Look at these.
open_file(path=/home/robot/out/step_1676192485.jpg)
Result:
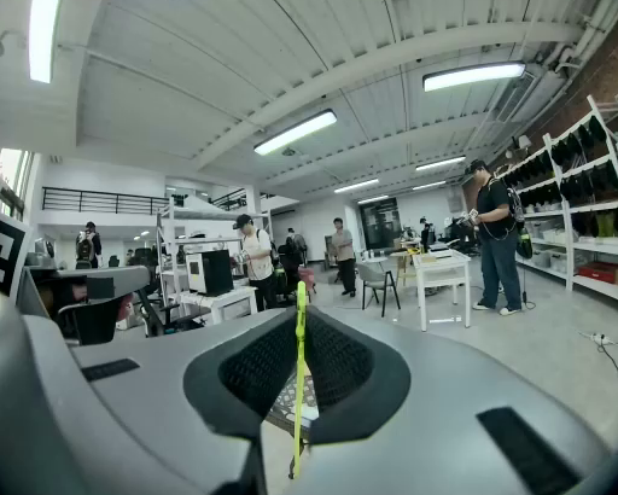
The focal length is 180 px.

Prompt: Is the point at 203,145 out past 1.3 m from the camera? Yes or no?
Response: Yes

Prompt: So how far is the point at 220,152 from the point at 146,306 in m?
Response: 2.12

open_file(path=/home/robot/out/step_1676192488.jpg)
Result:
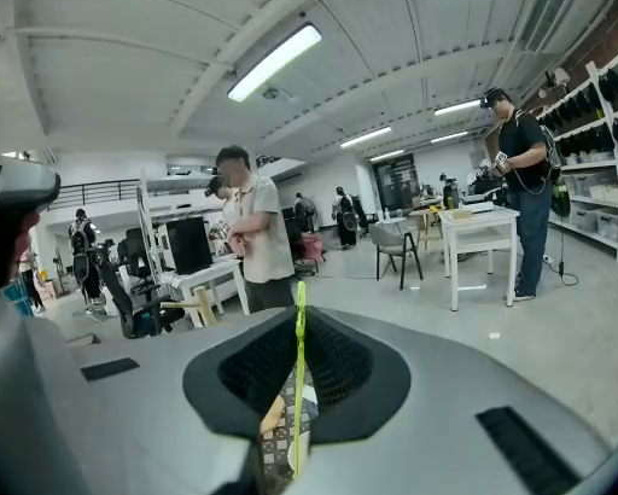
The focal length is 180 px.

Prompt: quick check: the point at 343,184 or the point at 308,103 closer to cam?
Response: point at 308,103

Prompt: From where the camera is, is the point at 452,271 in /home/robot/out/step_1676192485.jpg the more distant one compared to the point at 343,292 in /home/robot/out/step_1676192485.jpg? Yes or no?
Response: No

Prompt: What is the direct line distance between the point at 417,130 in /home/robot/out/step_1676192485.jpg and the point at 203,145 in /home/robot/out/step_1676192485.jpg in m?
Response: 3.54

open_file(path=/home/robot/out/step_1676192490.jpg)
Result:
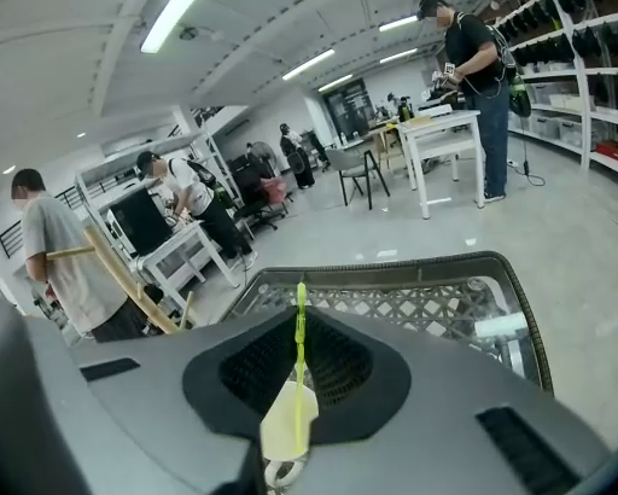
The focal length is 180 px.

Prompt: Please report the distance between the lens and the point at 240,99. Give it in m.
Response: 3.32

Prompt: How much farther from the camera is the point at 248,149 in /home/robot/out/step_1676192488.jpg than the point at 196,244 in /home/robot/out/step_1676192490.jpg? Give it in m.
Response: 0.52

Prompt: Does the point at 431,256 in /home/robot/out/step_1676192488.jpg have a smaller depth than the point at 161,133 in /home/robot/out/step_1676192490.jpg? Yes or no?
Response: Yes

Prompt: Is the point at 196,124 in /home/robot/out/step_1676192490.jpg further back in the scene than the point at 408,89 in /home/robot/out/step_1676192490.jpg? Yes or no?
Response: No

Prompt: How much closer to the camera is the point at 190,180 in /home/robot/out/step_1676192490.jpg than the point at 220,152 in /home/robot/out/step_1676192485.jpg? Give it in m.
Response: 0.76

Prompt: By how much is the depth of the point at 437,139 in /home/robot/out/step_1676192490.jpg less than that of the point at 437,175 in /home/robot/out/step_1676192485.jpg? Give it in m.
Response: 3.27

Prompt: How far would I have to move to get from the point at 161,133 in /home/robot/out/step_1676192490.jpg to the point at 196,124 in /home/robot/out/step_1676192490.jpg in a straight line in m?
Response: 5.53

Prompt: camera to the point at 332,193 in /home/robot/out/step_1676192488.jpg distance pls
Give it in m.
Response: 4.70

